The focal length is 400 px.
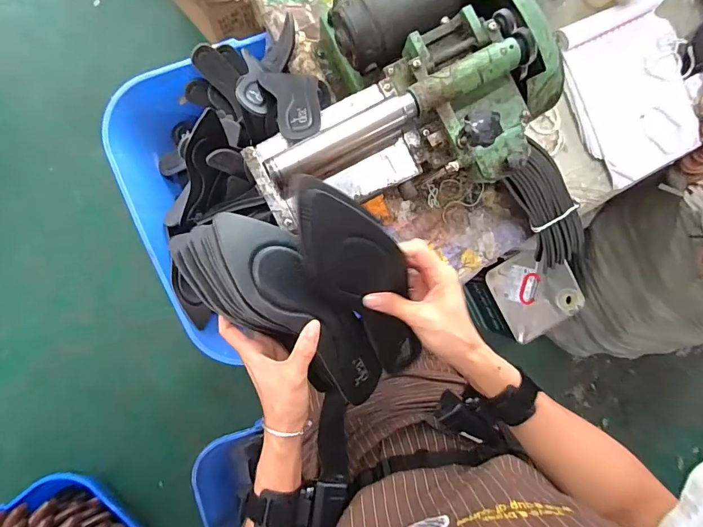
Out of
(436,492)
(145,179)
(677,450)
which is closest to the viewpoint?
(436,492)

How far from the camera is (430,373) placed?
1.810ft

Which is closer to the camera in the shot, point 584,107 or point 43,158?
point 584,107

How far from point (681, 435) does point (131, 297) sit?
2090 millimetres

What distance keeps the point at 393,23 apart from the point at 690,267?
0.775 metres

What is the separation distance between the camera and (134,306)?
54.80 inches

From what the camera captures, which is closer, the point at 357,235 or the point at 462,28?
the point at 357,235

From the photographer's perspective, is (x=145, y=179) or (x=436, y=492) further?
(x=145, y=179)

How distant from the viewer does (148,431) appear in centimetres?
135.2

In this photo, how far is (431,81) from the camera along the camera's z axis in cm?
44.3

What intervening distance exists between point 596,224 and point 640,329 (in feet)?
0.948

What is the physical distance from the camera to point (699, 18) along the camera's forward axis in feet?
2.460

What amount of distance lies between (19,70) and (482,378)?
1.605m

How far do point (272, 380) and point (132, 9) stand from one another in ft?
4.699

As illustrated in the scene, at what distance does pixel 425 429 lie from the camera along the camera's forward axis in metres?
0.440

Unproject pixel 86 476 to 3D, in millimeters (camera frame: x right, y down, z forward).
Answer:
(-841, 674, 1266)

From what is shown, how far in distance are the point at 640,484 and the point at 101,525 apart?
1.339 m

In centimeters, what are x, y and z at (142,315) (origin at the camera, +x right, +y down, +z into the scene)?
(-73.0, 18.0, 139.6)

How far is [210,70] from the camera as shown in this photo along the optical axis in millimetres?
745

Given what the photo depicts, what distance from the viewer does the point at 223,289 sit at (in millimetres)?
357

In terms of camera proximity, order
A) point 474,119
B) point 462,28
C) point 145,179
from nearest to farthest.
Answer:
point 474,119 < point 462,28 < point 145,179

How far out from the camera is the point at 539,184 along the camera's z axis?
66.3 centimetres

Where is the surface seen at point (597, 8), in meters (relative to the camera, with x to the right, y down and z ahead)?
(0.457, -0.473, 0.741)
